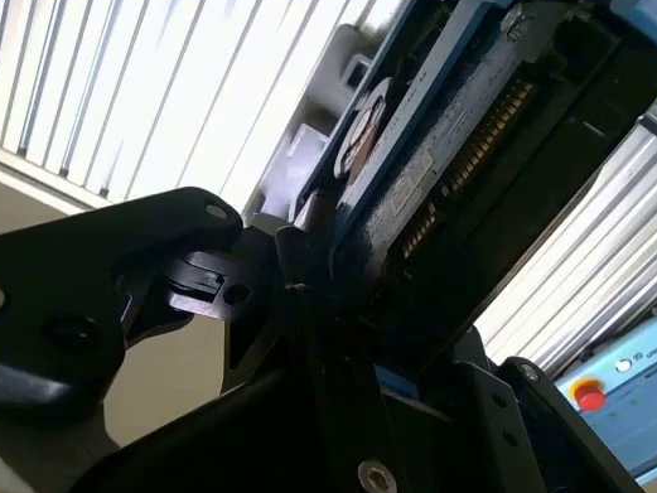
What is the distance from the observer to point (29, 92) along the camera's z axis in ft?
1.506

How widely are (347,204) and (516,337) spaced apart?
48.9 centimetres

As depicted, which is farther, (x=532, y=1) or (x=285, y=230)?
(x=285, y=230)

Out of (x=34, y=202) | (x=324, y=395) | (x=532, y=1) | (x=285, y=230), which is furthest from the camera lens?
(x=34, y=202)

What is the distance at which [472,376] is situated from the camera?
0.315 ft

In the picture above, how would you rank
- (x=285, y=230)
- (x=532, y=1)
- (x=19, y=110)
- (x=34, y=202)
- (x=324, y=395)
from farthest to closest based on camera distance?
1. (x=34, y=202)
2. (x=19, y=110)
3. (x=285, y=230)
4. (x=532, y=1)
5. (x=324, y=395)

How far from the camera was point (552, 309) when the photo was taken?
0.538 m

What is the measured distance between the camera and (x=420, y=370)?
0.106 m

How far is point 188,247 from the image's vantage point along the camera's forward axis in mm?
96

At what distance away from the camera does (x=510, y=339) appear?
1.836 ft

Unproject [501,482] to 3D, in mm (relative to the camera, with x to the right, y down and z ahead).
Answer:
(26, 35, 71)

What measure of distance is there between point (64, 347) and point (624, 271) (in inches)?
22.29

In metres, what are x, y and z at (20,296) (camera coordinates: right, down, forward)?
(-0.041, 0.007, 0.067)

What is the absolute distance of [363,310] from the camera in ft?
0.343

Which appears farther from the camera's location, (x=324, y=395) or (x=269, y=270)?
(x=269, y=270)

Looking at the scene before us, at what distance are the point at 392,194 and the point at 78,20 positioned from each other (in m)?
0.424

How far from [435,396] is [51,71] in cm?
47.4

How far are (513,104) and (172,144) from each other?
43.1 cm

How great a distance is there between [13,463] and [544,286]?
0.542 meters

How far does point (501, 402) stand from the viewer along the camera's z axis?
0.091 meters

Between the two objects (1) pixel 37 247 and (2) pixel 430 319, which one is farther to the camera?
(2) pixel 430 319

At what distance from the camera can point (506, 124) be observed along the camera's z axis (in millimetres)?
89

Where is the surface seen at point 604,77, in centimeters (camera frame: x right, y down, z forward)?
(4.6, -2.8, 8.1)
